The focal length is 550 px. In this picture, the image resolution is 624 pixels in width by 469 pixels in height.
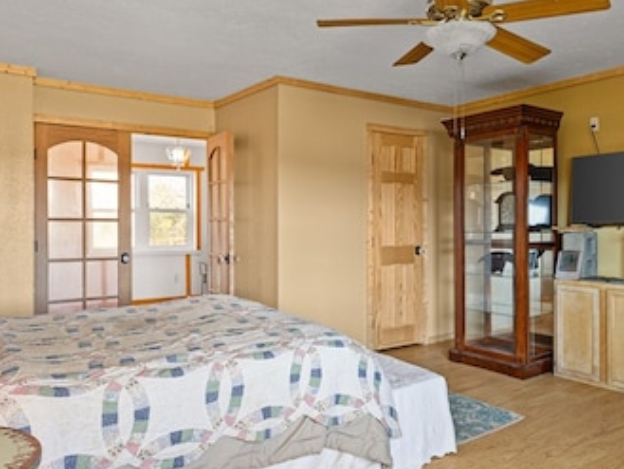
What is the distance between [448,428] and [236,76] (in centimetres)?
321

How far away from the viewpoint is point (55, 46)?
4.02 meters

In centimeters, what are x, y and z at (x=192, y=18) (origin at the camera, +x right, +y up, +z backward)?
(-68, 128, -339)

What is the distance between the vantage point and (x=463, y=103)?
5.57m

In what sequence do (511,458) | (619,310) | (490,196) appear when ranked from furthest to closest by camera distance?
(490,196)
(619,310)
(511,458)

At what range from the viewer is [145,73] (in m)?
4.63

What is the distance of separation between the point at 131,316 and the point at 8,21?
1.90m

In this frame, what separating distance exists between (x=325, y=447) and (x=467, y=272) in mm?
2824

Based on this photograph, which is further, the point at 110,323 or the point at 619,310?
the point at 619,310

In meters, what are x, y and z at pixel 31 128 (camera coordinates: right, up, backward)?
(-2.12, 0.82, -4.62)

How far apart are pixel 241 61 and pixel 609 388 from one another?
3.67m

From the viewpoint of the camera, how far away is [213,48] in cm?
394

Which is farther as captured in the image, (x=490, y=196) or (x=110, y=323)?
(x=490, y=196)

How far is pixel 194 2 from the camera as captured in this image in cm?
317

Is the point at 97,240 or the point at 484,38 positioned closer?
the point at 484,38

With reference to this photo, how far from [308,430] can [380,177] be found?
322 cm

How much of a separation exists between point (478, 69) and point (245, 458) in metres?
3.43

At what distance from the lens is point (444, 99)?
5430 mm

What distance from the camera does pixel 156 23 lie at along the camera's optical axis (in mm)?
3506

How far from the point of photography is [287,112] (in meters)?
4.72

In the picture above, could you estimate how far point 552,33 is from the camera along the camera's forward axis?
3389mm

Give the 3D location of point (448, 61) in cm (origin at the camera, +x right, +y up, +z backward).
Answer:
(106, 133, -415)

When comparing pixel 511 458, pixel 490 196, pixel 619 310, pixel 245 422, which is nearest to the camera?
pixel 245 422
